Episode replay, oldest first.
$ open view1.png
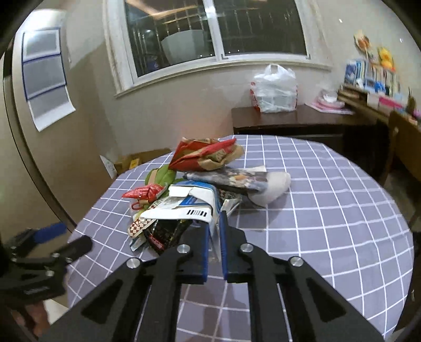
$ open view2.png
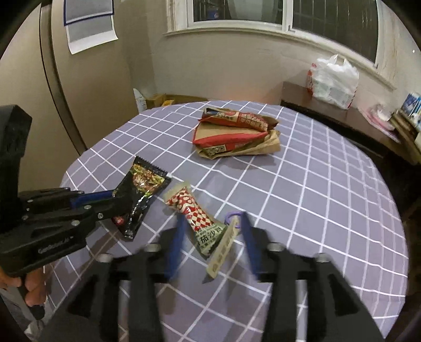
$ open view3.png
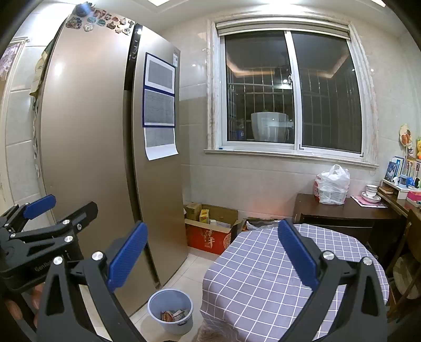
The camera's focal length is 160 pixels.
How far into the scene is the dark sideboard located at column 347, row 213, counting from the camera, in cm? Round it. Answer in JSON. {"value_cm": 75}
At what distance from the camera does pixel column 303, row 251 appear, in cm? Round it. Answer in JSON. {"value_cm": 7}
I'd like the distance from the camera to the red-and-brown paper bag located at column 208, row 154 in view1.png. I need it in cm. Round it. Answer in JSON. {"value_cm": 20}
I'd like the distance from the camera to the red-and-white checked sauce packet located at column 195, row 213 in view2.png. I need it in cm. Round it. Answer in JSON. {"value_cm": 14}
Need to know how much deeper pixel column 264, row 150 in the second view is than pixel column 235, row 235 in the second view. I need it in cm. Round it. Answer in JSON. {"value_cm": 6}
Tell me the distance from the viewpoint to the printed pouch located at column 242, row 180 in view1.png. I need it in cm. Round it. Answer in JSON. {"value_cm": 19}
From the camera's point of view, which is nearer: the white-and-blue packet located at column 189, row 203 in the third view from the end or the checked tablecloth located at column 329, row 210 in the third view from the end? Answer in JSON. {"value": "white-and-blue packet"}
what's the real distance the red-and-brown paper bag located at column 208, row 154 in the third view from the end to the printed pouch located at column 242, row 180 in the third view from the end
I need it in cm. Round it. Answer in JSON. {"value_cm": 5}
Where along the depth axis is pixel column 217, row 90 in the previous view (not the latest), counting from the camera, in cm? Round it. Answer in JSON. {"value_cm": 102}
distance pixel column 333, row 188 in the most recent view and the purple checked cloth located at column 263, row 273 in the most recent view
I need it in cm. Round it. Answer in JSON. {"value_cm": 88}
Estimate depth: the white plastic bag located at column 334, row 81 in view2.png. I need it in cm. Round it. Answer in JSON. {"value_cm": 50}
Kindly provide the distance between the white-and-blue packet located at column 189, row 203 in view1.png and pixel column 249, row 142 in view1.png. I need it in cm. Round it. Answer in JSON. {"value_cm": 28}
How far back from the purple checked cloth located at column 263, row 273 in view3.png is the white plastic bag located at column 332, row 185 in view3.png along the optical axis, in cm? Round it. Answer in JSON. {"value_cm": 51}
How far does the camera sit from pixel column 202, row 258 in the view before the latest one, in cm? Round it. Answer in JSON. {"value_cm": 13}
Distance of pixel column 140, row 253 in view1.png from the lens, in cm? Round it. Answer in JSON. {"value_cm": 18}
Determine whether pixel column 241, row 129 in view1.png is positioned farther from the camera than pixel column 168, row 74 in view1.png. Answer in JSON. {"value": false}
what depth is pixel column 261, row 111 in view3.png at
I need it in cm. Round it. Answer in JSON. {"value_cm": 134}
